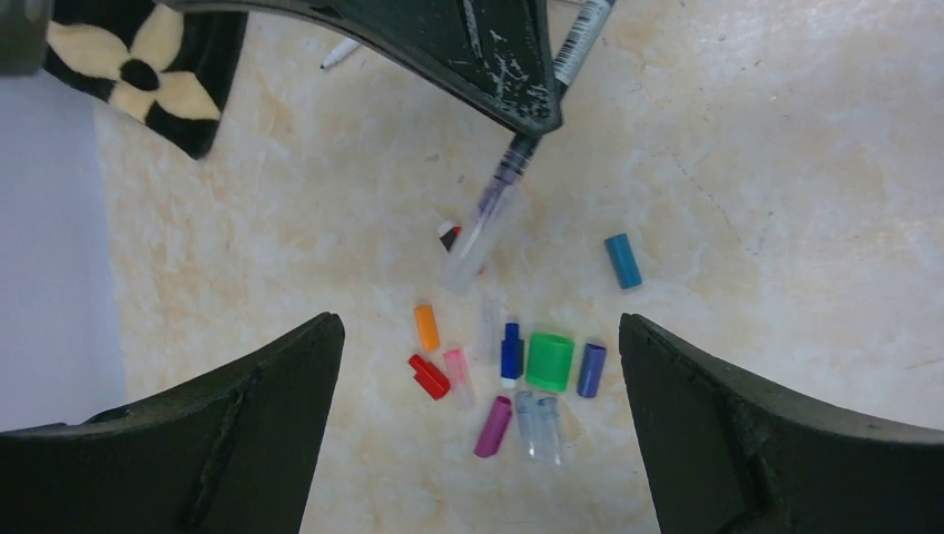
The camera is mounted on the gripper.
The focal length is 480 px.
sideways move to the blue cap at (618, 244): right 77 mm
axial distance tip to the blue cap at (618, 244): 101 mm
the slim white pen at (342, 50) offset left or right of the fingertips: left 100 mm
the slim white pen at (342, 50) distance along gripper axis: 262 mm
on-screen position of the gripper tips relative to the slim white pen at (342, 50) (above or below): below
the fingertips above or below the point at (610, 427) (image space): above
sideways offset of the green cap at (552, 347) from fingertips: right 42 mm
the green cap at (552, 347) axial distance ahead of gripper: 64 mm
